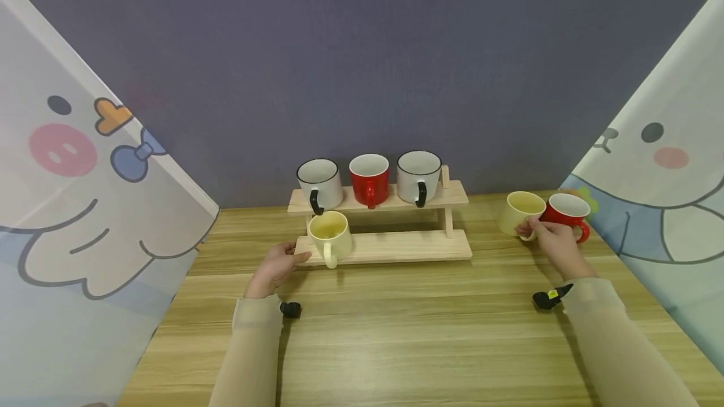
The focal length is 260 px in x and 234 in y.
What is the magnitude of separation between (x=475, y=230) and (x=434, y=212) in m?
0.111

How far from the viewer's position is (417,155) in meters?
0.534

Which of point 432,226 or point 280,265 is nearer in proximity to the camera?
point 280,265

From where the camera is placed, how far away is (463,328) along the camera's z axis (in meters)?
0.480

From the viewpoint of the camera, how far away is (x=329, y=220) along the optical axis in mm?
515

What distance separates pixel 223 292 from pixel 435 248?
0.486 metres

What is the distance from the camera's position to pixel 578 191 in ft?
2.211

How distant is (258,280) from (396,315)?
10.83 inches

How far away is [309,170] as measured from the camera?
512mm

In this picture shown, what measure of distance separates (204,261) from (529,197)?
79.5cm

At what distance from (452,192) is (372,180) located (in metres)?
0.193

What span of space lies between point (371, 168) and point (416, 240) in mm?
215

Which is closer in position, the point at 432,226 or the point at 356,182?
the point at 356,182

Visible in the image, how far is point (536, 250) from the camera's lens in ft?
1.929

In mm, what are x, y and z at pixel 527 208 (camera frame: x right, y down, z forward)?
(369, 14, 578)

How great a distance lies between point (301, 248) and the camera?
592 mm

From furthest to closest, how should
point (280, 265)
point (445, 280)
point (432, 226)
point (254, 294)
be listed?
point (432, 226)
point (445, 280)
point (280, 265)
point (254, 294)

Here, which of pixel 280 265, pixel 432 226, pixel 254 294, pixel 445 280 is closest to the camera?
pixel 254 294

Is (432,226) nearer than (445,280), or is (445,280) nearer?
(445,280)

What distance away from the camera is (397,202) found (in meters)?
0.555

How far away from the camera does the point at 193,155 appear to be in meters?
0.580

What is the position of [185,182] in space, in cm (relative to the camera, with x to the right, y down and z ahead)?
(-43.3, -5.5, 61.7)

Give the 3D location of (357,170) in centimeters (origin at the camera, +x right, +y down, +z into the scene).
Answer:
(-1.3, -7.2, 50.6)
